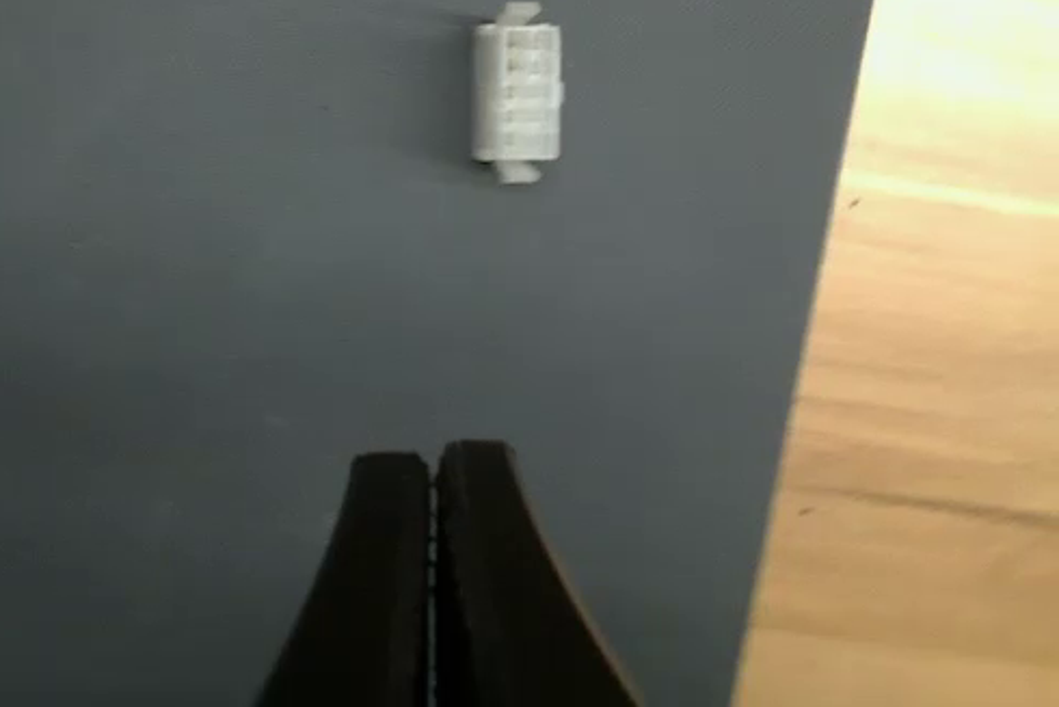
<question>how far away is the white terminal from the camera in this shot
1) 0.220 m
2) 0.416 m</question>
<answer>1</answer>
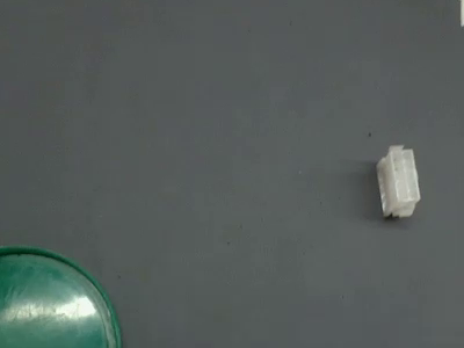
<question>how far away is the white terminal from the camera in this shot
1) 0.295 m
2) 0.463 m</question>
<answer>1</answer>
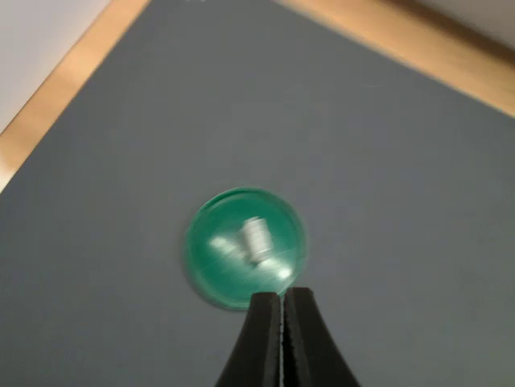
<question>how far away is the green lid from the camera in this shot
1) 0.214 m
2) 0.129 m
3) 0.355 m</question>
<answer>3</answer>
